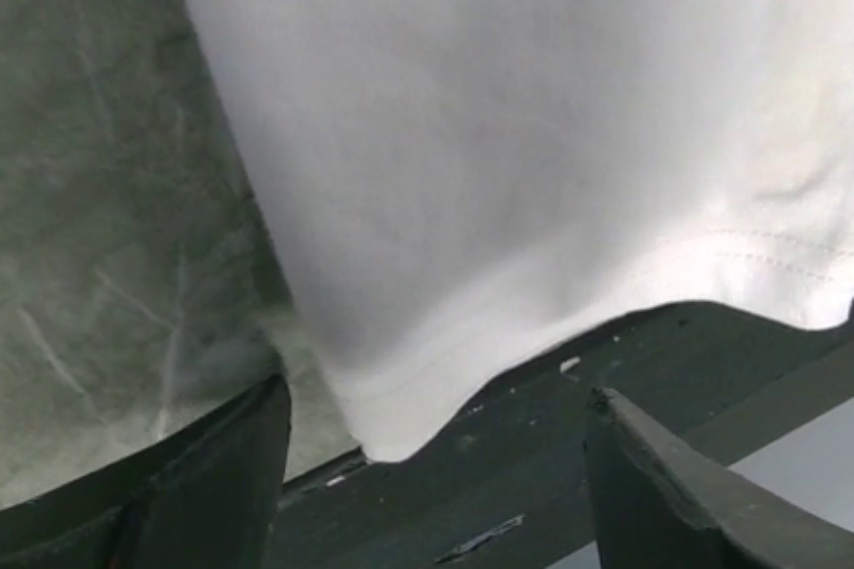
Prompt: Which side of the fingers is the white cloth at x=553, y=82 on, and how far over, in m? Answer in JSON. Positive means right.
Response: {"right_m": 0.020}

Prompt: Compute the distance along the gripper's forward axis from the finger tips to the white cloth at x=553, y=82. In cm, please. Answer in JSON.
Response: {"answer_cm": 2.9}

